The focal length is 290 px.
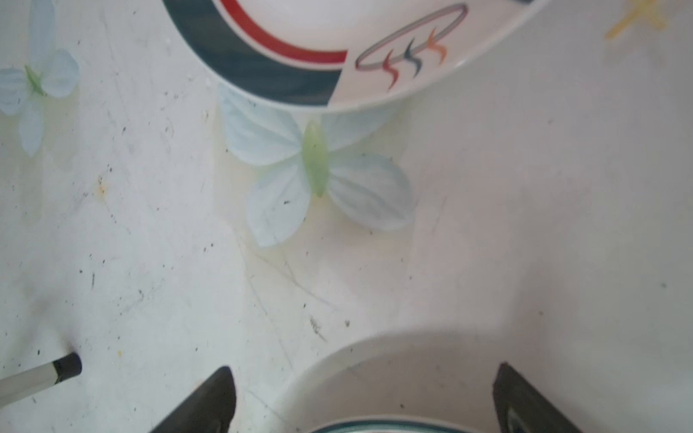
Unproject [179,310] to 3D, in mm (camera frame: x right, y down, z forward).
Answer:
(-102, 54, 185)

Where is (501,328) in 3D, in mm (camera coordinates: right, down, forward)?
(60, 40, 108)

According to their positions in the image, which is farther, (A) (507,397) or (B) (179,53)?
(B) (179,53)

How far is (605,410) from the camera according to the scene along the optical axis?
95 millimetres

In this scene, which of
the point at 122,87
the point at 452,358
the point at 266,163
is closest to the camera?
the point at 452,358

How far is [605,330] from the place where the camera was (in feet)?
0.307

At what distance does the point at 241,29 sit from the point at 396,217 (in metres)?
0.105

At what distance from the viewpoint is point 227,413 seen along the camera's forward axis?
9.2cm

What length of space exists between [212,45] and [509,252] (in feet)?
0.483

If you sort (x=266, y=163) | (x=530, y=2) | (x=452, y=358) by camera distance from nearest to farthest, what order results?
(x=530, y=2) < (x=452, y=358) < (x=266, y=163)

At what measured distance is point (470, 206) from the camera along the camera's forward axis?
0.111 meters

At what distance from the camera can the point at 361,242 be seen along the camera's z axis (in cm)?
13.2

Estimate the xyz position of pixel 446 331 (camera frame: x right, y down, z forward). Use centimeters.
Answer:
(4.2, 4.4, 11.8)

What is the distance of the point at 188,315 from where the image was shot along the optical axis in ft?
0.597

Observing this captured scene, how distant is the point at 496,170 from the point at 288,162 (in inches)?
3.75

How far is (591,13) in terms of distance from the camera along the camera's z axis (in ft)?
0.299

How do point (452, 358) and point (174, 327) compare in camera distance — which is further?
point (174, 327)

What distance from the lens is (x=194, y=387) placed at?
0.184 metres

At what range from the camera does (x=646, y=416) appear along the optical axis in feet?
0.301

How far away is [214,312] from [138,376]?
88mm

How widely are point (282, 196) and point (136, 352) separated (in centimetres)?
15.5

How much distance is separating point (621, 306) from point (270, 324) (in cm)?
14.9

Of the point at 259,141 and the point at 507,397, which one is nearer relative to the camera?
the point at 507,397
